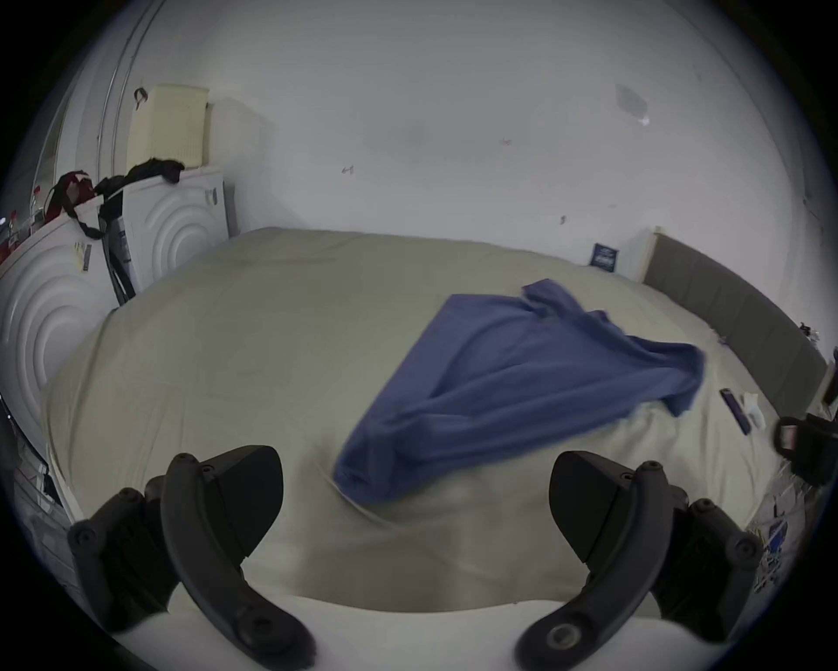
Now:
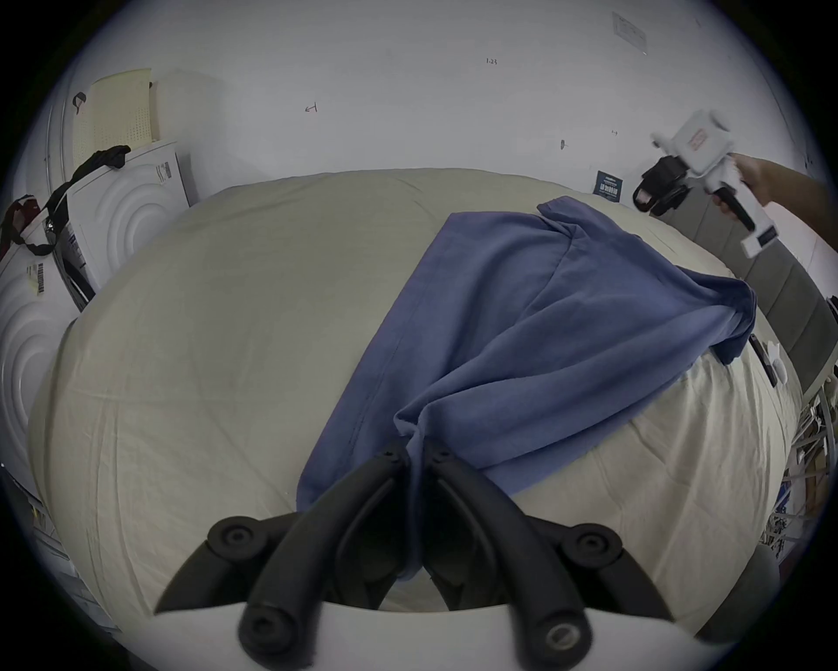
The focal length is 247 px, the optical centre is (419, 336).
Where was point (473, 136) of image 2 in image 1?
[484, 211]
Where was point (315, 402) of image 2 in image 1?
[353, 409]
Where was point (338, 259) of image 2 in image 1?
[369, 322]
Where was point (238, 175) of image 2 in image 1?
[276, 216]
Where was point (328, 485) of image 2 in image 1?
[357, 452]
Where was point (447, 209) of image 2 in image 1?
[450, 289]
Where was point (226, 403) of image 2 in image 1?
[293, 404]
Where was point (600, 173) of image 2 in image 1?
[597, 245]
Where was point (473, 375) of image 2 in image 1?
[445, 404]
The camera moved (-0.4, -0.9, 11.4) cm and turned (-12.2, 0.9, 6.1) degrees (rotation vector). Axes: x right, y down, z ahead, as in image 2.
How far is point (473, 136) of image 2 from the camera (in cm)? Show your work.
Match in image 1: (484, 211)
Lens distortion: too large to triangulate
Depth by eye ≈ 70.9 cm
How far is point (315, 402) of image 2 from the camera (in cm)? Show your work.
Match in image 1: (353, 409)
Lens distortion: too large to triangulate
Depth by eye ≈ 13.3 cm
